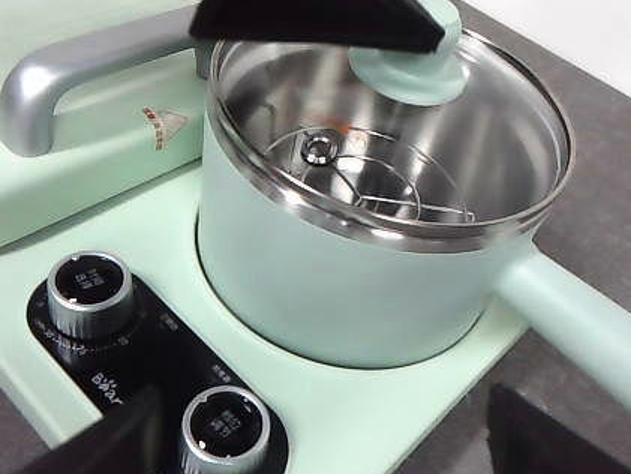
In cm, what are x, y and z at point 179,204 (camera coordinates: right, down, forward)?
(-7.0, -1.7, 35.0)

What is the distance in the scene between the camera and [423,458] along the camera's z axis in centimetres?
34.0

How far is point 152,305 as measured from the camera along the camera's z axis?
0.30 metres

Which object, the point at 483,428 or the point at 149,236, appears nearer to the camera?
the point at 149,236

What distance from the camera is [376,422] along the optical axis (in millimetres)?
284

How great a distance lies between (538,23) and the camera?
687 millimetres

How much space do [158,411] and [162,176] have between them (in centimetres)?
24.9

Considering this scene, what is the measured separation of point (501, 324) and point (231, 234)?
0.484 feet

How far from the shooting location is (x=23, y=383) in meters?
0.27

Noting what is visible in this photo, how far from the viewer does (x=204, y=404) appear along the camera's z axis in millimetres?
254

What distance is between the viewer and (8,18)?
37.2 cm

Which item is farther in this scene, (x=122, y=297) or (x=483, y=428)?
(x=483, y=428)

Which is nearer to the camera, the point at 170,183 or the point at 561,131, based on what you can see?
the point at 561,131

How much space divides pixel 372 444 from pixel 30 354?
5.65 inches

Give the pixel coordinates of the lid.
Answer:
(462, 138)

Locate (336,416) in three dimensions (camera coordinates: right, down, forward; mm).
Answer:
(9, 75, 283)

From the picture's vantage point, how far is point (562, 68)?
0.66 metres

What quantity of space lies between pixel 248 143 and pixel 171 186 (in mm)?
119
